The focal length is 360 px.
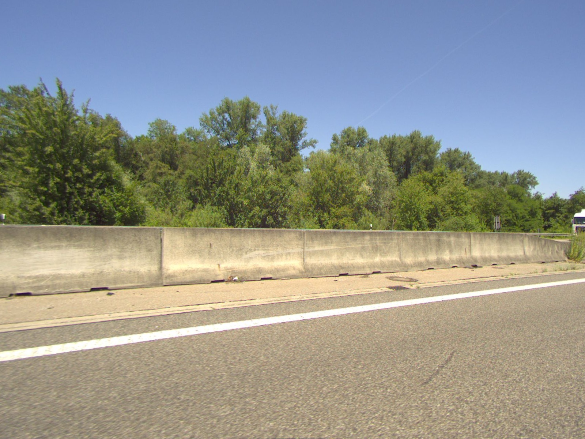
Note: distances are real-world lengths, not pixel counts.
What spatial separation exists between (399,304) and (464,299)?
1.64m

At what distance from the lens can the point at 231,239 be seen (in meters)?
8.28

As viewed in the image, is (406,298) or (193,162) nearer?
(406,298)

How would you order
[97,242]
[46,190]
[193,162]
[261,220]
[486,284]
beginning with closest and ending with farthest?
[97,242] < [486,284] < [46,190] < [261,220] < [193,162]

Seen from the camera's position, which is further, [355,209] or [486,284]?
[355,209]

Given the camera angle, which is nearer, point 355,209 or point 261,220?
point 261,220

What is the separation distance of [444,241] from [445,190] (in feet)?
127

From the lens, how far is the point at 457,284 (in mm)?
8553

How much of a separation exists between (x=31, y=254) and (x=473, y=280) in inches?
385

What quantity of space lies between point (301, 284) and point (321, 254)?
1597mm

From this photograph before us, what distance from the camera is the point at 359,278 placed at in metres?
8.99

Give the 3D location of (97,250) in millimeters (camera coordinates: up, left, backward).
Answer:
(-578, 3744, -6858)

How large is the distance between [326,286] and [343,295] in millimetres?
781

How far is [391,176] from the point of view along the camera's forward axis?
53.1 m

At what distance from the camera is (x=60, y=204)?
24446 mm

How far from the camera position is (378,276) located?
9504 millimetres

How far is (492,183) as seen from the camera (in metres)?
54.8

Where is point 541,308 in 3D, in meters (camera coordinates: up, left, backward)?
(-1.53, -4.44, -6.45)

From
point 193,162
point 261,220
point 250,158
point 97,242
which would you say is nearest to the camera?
point 97,242

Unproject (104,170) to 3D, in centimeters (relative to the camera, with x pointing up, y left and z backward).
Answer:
(346, 1375, -2621)

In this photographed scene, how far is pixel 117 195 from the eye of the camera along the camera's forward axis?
80.9 ft

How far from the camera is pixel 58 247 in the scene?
652 cm

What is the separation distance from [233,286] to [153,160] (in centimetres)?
7219
